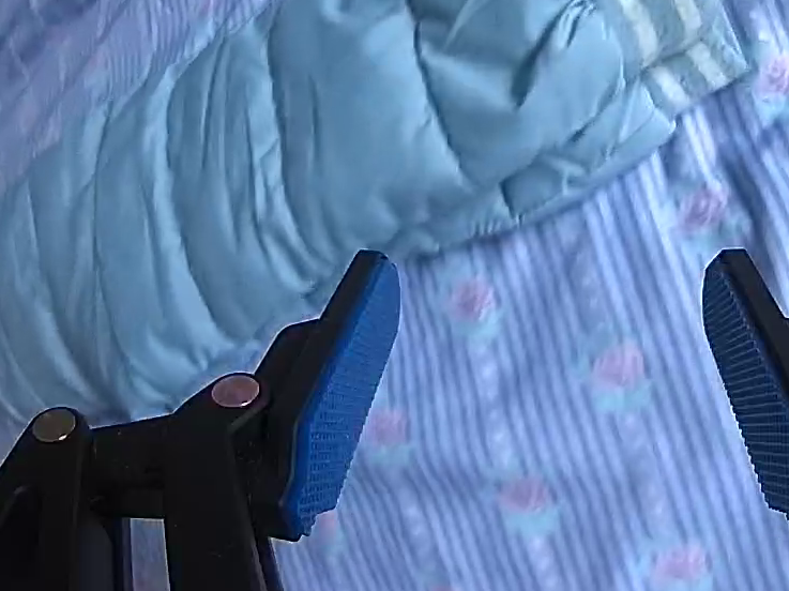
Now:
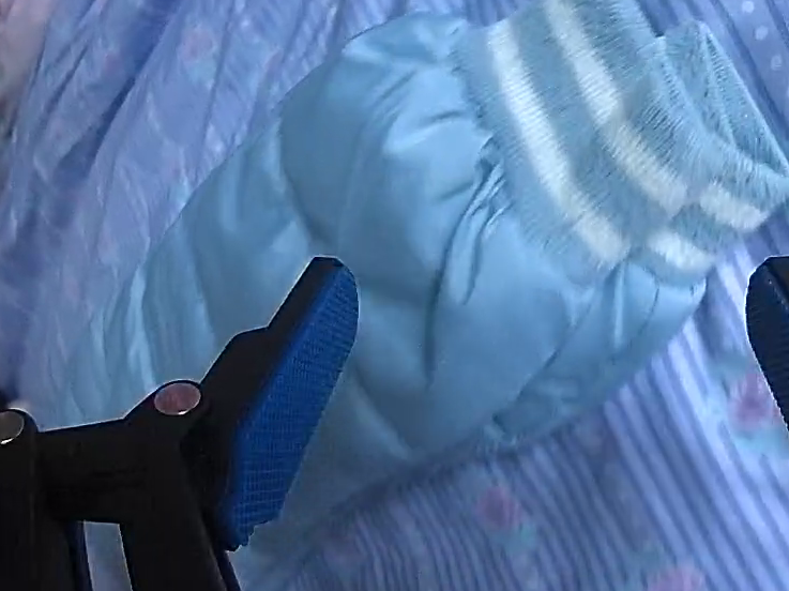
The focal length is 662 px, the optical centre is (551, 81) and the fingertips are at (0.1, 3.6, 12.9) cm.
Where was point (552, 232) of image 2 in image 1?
[621, 25]
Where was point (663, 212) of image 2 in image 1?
[682, 36]
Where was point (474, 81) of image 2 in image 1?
out of view
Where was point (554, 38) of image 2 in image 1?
out of view
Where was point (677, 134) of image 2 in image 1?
out of view
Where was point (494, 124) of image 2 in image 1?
out of view
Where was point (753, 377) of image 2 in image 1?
[699, 197]
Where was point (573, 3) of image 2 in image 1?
out of view
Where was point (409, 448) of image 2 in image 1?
[466, 177]
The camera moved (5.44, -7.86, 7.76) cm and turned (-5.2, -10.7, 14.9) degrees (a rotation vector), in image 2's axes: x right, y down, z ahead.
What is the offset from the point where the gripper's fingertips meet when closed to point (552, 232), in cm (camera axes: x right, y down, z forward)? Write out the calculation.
Same point in image 1: (621, 25)
Lens distortion: small
Without the rotation = (621, 25) rotated by (5.2, 10.7, -14.9) degrees = (725, -72)
Disparity in y = -72 - 232 = -304 px
Pixels from centre = -72 - 81 = -153 px
Depth = (focal length * move down - pixels from centre * move ahead) / disparity = (662 * (-7.86) - (-153) * 7.76) / (-304) = (-5203.32 - (-1187.28)) / (-304) = -4016.04 / (-304) = 13.2 cm
Right of the camera = (x - centre x) * depth / focal length = (552 - 551) * 13.2 / 662 = 0.0 cm
Down from the camera = (y - centre y) * depth / focal length = (232 - 81) * 13.2 / 662 = 3.0 cm
From the fingertips = (right, down, depth) - fingertips = (0.0, 3.0, 13.2) - (0.1, 3.6, 12.9) = (-0.1, -0.6, 0.3) cm
If I closed now, would that point be between the fingertips? yes
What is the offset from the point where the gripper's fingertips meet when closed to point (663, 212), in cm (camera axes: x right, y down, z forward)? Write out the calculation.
Same point in image 1: (682, 36)
Lens distortion: small
Without the rotation = (682, 36) rotated by (5.2, 10.7, -14.9) degrees = (793, -80)
Disparity in y = -80 - 212 = -292 px
Pixels from centre = -80 - 81 = -161 px
Depth = (focal length * move down - pixels from centre * move ahead) / disparity = (662 * (-7.86) - (-161) * 7.76) / (-292) = (-5203.32 - (-1249.36)) / (-292) = -3953.96 / (-292) = 13.5 cm
Right of the camera = (x - centre x) * depth / focal length = (663 - 551) * 13.5 / 662 = 2.3 cm
Down from the camera = (y - centre y) * depth / focal length = (212 - 81) * 13.5 / 662 = 2.7 cm
From the fingertips = (right, down, depth) - fingertips = (2.3, 2.7, 13.5) - (0.1, 3.6, 12.9) = (2.2, -0.9, 0.6) cm
If I closed now, would that point be between the fingertips? maybe
